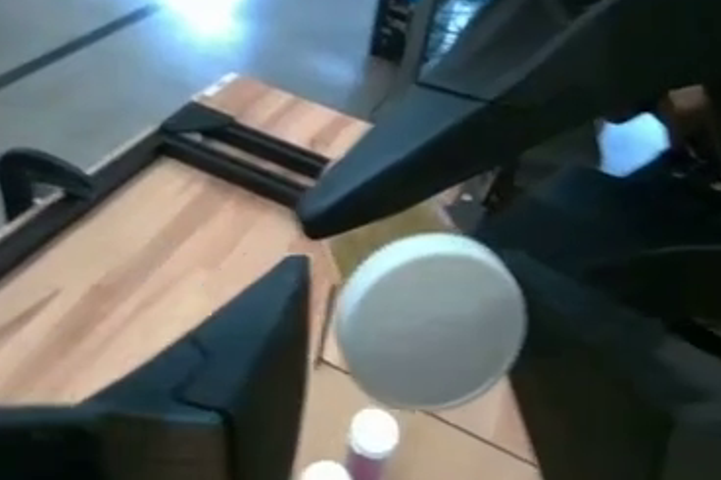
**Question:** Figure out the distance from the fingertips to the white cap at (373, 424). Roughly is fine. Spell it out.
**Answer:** twenty-seven centimetres

